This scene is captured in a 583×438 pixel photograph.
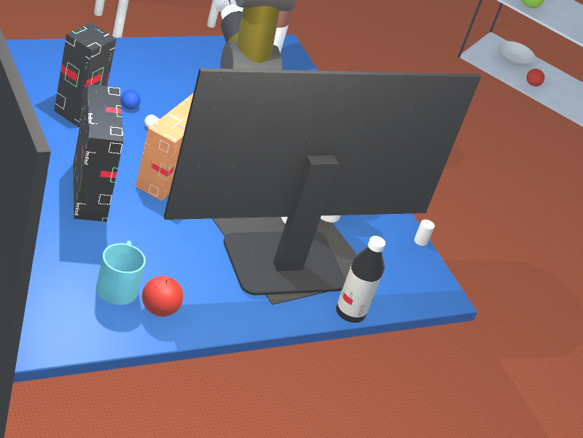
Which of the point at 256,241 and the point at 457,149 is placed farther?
the point at 457,149

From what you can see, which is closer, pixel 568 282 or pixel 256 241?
pixel 256 241

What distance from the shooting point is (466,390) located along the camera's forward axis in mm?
3412

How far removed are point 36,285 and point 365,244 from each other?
2.288ft

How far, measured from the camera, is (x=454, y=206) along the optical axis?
4.003 m

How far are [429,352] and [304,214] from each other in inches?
43.69

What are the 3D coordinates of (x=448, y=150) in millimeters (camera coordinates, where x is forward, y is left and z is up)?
(2537, -301, 131)

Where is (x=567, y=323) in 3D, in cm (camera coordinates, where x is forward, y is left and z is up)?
(371.5, -77.4, -29.4)

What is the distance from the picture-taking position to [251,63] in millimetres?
2732

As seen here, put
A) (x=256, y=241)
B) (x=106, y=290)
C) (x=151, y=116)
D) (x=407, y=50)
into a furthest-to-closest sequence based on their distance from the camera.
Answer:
(x=407, y=50)
(x=151, y=116)
(x=256, y=241)
(x=106, y=290)

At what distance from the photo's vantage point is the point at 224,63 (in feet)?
9.137

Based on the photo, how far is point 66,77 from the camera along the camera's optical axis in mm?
2743

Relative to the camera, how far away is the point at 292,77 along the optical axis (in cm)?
229.2

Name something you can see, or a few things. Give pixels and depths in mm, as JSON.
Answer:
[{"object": "ball", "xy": [130, 99], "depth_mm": 2852}]

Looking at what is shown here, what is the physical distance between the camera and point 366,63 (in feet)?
14.752

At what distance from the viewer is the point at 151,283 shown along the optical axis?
2.397 metres

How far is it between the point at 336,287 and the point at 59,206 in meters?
0.564

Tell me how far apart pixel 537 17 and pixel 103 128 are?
2.361 meters
